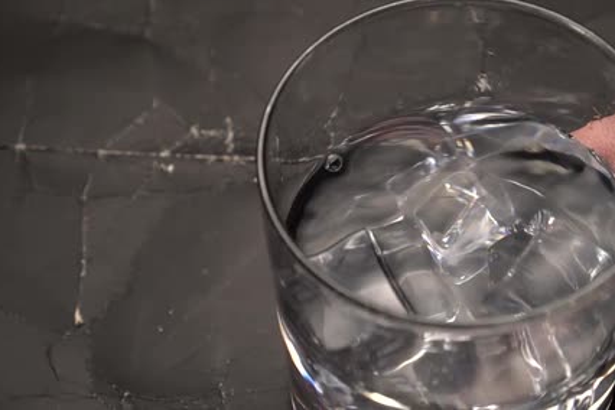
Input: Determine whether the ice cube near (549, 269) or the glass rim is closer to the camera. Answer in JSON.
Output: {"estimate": "glass rim"}
